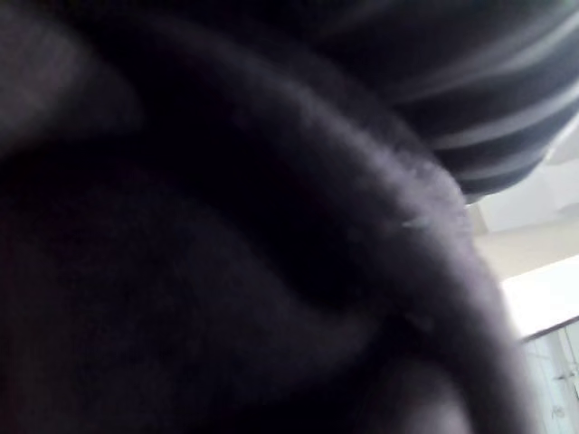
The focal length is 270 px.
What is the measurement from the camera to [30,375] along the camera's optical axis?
0.146 ft

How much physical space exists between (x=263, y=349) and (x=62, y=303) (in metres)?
0.043

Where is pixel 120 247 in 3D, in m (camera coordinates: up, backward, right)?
(-0.005, -0.060, -0.039)

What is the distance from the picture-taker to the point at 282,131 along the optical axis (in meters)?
0.062

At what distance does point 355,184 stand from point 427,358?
4.2cm

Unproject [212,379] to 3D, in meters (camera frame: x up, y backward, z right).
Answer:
(-0.027, -0.049, -0.015)

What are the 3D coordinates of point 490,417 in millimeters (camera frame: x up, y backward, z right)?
(-40, -58, 41)

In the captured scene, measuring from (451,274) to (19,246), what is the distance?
9.0cm

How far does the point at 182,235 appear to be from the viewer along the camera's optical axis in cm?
6.2

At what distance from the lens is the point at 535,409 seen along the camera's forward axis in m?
0.063

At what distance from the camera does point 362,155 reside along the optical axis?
2.45 inches

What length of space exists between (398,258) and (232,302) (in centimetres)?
3.8

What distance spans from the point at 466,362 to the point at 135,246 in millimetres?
76

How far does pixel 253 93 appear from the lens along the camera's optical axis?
0.061 metres

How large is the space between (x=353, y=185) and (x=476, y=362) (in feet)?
0.152

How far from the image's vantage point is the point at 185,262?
0.061 m

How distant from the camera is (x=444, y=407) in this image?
5.6 centimetres

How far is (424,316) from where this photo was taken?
60 millimetres
